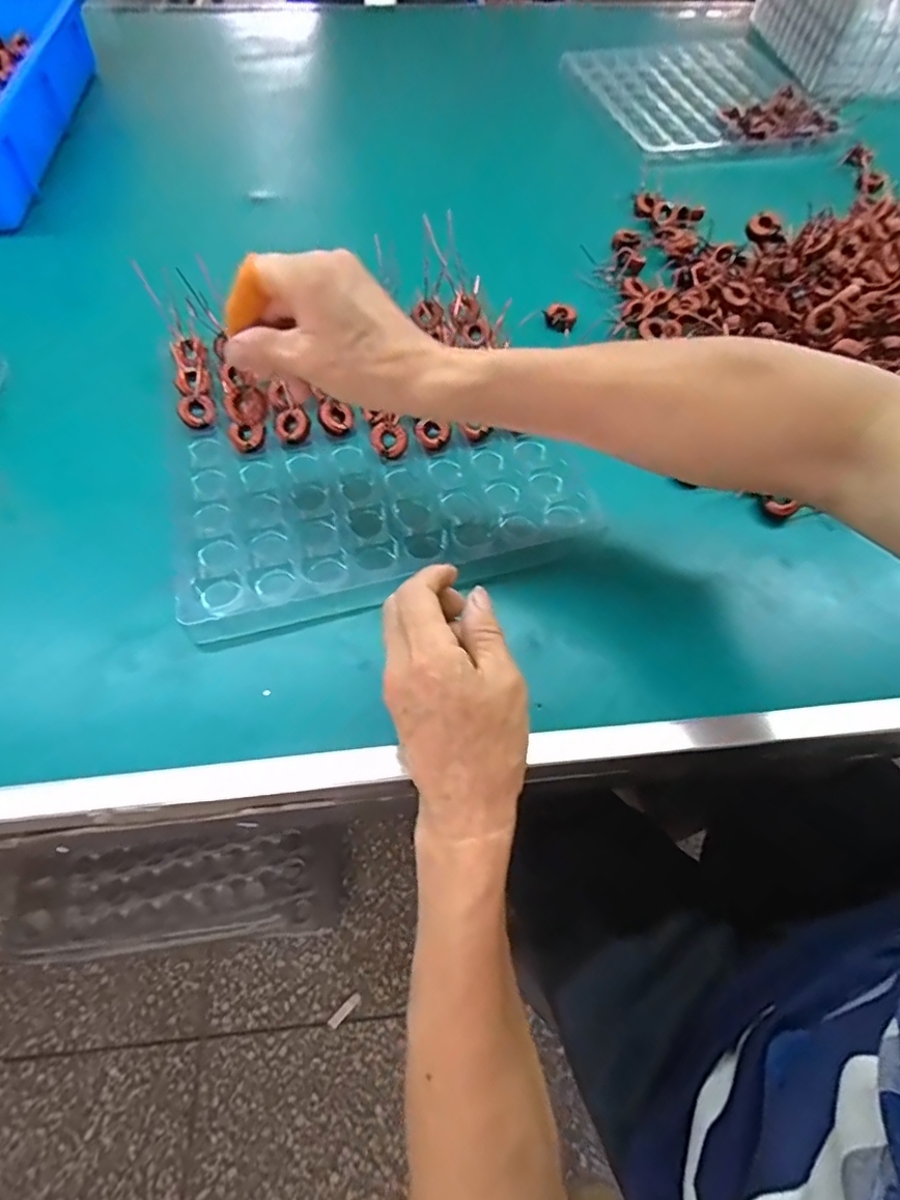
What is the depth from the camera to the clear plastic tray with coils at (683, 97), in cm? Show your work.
Edges: (563, 55), (838, 129)
True size across the view ≈ 38.0 cm
Size in the image = √((838 − 563)² + (129 − 55)²) = 285 px
Focal length ≈ 580 px
Distance from the camera = focal length × true size ÷ size in the image = 580 × 38.0 ÷ 285 = 77.3 cm
